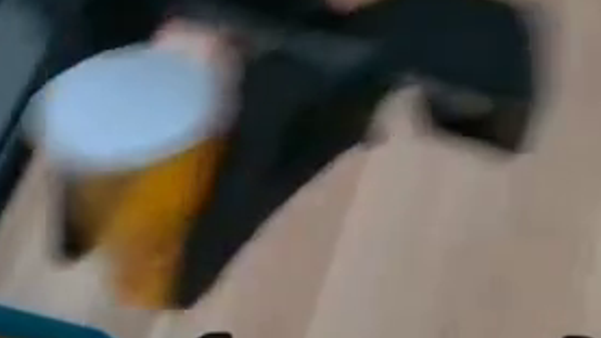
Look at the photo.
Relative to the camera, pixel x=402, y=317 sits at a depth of 37.7 centimeters.
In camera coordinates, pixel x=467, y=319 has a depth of 36.7 centimeters.
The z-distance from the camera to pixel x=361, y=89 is 19.3 centimeters.
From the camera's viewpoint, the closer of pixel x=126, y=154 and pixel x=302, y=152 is pixel x=126, y=154.
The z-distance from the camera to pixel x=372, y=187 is 43.1 centimeters.
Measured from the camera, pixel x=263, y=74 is 19.0 centimeters away.
